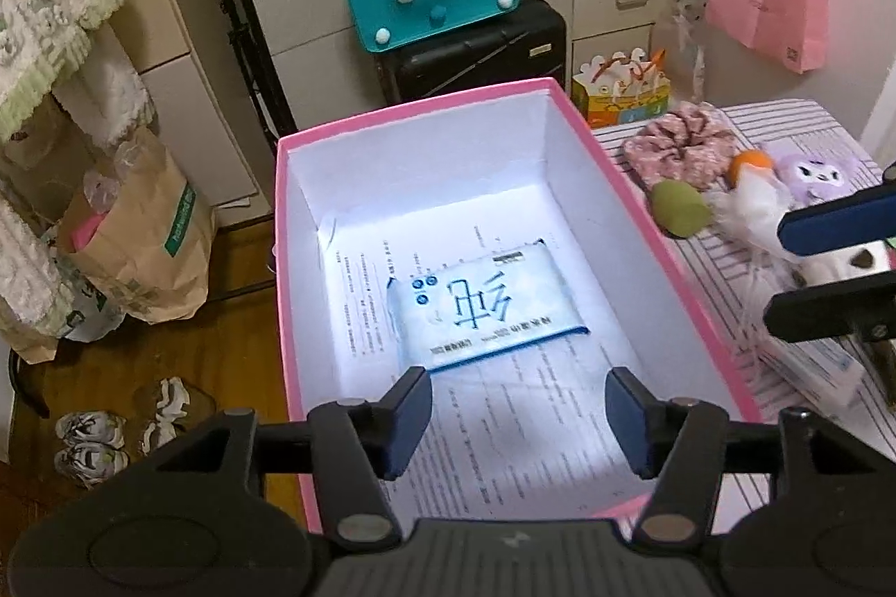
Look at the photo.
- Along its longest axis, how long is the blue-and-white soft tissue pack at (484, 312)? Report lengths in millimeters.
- 124 mm
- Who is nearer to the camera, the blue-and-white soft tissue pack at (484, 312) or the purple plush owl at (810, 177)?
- the blue-and-white soft tissue pack
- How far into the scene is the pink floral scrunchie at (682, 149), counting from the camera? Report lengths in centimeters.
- 43.0 cm
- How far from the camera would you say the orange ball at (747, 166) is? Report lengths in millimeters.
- 377 mm
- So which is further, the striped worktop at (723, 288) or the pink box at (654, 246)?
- the striped worktop
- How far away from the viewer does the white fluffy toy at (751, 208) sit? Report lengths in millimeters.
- 361 mm
